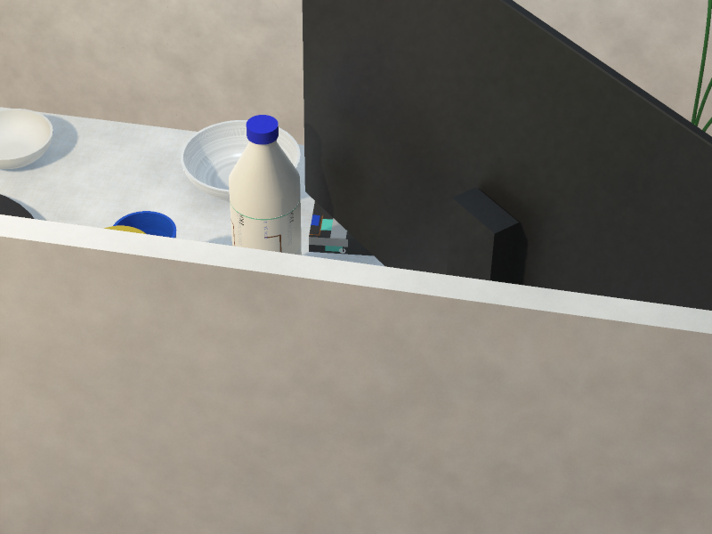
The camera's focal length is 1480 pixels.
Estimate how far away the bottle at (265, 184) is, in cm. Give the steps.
Physical size ≈ 6.7 cm
Opposite edges: (229, 186), (299, 184)
Size in pixels = √((299 − 229)² + (186 − 184)²) = 70 px
Distance = focal length × physical size / size in pixels = 1480 × 6.7 / 70 = 141.7 cm
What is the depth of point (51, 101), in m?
2.21
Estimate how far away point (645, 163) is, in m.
1.02
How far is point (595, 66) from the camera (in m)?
1.03
